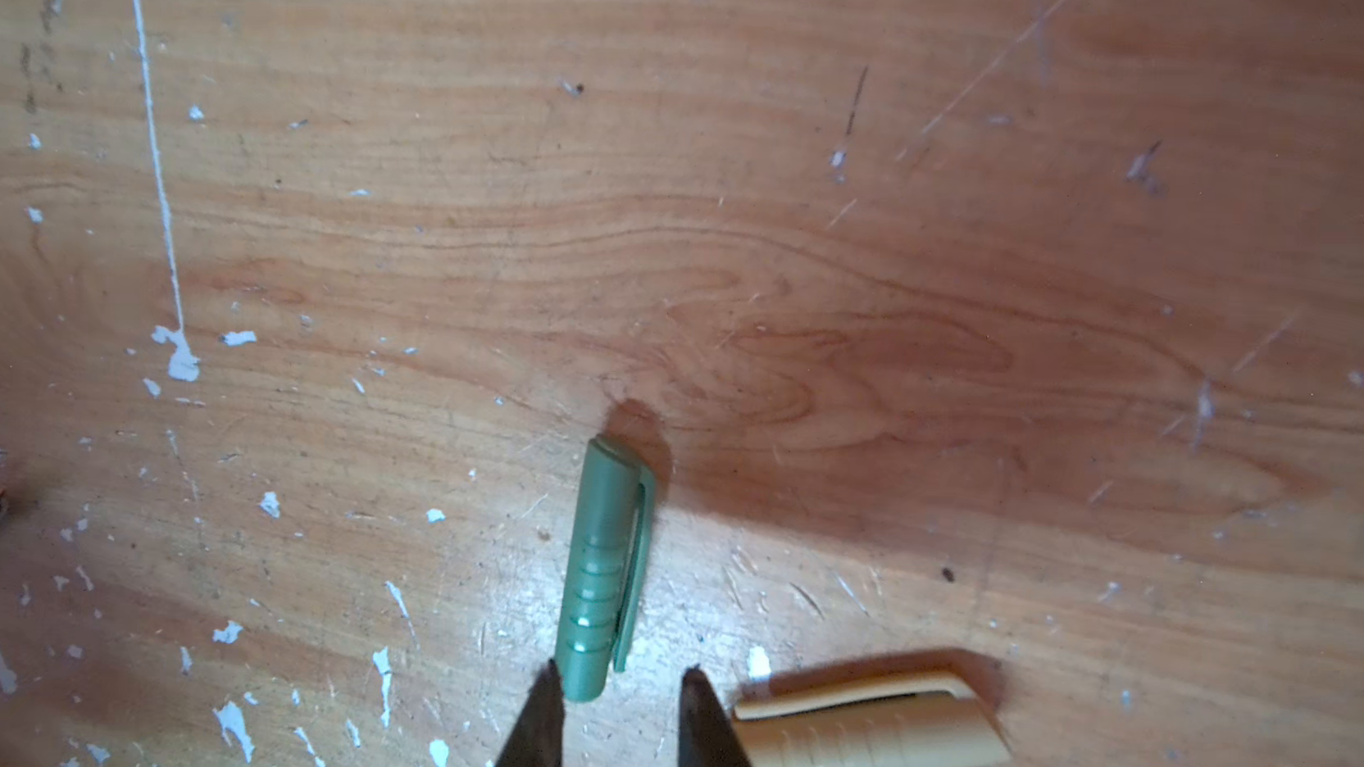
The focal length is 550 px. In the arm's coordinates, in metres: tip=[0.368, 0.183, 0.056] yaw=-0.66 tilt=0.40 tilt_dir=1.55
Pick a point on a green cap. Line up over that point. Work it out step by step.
Green cap: at (606, 566)
Spot straight below the gripper: (654, 586)
Gap right in the image ≈ -0.008 m
Gap up in the image ≈ 0.009 m
Image right, in the arm's axes = (cos(yaw), sin(yaw)) = (cos(-0.66), sin(-0.66)) = (0.790, -0.613)
Image up, in the arm's axes = (-sin(yaw), cos(yaw)) = (0.613, 0.790)
Move = gap right * image right + gap up * image up = -0.008 * (0.790, -0.613) + 0.009 * (0.613, 0.790) = (-0.001, 0.012) m
Target = tip + move = (0.368, 0.183) + (-0.001, 0.012) = (0.367, 0.195) m
Length of the move = sqrt((-0.001)^2 + 0.012^2) = 0.012 m
Lined up already (within 0.02 m)? 0.012 < 0.02, so yes
